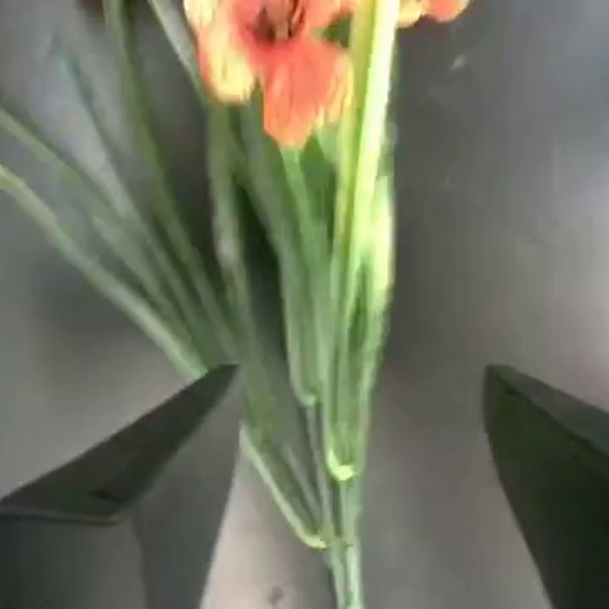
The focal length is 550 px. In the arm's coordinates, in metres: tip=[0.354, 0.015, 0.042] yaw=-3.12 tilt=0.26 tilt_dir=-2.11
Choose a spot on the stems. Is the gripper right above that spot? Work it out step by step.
Stems: pixel (327, 305)
Where the gripper would land: (346, 354)
Gap right in the image ~ -0.005 m
Gap up in the image ~ 0.014 m
Image right, in the arm's axes = (cos(yaw), sin(yaw)) = (cos(-3.12), sin(-3.12)) = (-1.000, -0.022)
Image up, in the arm's axes = (-sin(yaw), cos(yaw)) = (0.022, -1.000)
Move = gap right * image right + gap up * image up = -0.005 * (-1.000, -0.022) + 0.014 * (0.022, -1.000) = (0.005, -0.014) m
New position = tip + move = (0.354, 0.015) + (0.005, -0.014) = (0.359, 0.001) m
Distance to move = sqrt(0.005**2 + (-0.014)**2) = 0.015 m
Lined up (within 0.02 m)? 0.015 < 0.02, so yes
